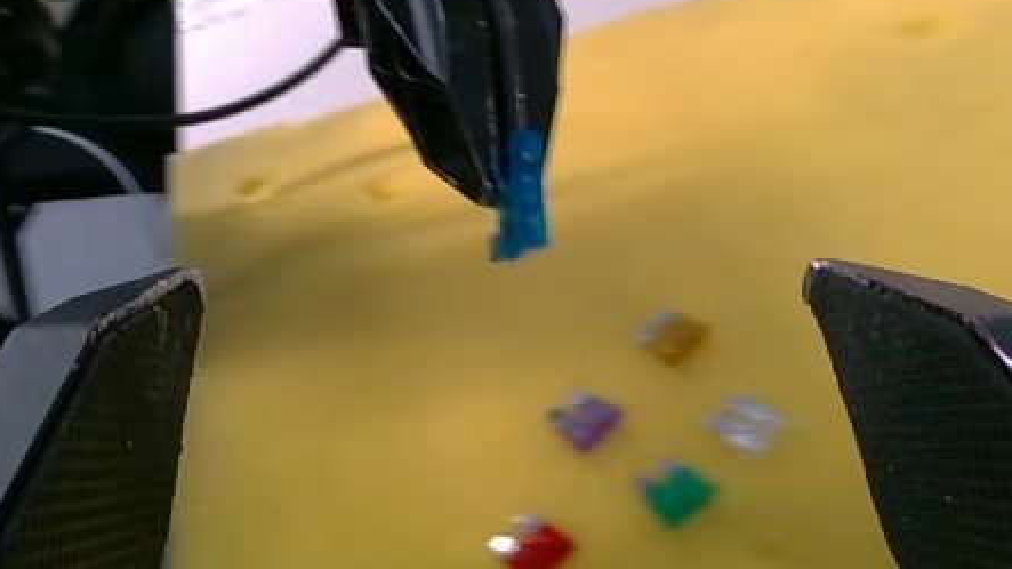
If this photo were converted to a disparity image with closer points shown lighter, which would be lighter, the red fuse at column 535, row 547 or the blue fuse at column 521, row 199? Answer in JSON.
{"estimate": "the blue fuse"}
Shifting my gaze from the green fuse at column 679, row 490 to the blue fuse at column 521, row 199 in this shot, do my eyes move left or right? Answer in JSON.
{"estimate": "left"}
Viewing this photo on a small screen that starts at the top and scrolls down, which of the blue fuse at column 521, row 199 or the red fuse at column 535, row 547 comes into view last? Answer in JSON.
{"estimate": "the red fuse"}
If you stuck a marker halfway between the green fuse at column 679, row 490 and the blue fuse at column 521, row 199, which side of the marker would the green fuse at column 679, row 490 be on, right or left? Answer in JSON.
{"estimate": "right"}
